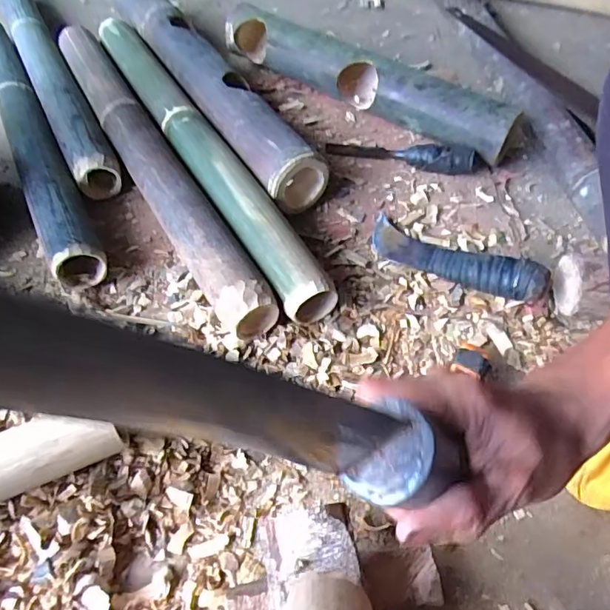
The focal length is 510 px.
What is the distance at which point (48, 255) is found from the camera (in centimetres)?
54.4

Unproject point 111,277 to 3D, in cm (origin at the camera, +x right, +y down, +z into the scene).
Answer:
(-22.6, -3.2, 59.0)

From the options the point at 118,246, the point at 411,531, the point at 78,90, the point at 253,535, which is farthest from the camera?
the point at 78,90

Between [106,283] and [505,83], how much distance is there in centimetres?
60.7

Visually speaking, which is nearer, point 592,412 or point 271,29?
point 592,412

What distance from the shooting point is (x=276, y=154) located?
59.1 centimetres

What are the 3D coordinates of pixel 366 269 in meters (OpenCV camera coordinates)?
(0.071, -0.041, 0.590)

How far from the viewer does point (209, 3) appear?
3.238 ft

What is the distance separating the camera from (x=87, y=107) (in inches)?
27.87

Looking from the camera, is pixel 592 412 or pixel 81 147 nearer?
pixel 592 412

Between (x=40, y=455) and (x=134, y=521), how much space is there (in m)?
0.100

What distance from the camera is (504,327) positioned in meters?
0.545

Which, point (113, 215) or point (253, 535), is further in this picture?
point (113, 215)

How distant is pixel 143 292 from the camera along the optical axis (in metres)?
0.580

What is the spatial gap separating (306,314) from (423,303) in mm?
132

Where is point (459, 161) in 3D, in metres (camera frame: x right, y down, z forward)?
(0.200, -0.187, 0.657)

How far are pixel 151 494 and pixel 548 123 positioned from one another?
643mm

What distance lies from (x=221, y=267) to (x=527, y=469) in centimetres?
36.5

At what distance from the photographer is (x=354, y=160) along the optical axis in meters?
0.699

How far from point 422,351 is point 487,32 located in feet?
1.826

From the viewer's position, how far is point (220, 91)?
0.679 meters

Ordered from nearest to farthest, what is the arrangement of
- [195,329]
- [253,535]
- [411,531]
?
[411,531]
[253,535]
[195,329]

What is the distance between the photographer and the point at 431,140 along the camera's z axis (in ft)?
2.292
